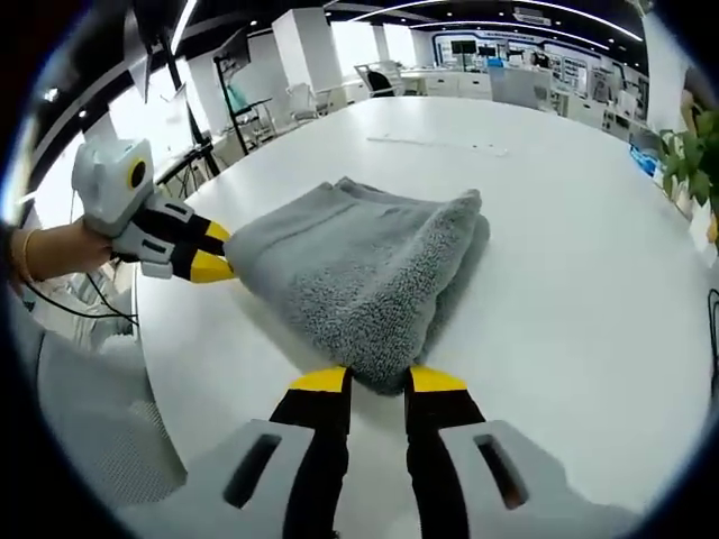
Prompt: camera to point (x=278, y=398) distance pls
[millimetres]
Response: That's 143 mm.

Prompt: Work out how far point (x=382, y=230) is from the camera's viewpoint. [millimetres]
Response: It's roughly 190 mm from the lens.

Prompt: how far apart the towel @ (x=360, y=264) and point (x=200, y=113)
[millimetres]
Response: approx 4850 mm

Prompt: Is distance camera to the towel @ (x=360, y=264) smaller than 360 mm? (Y/N)
Response: Y

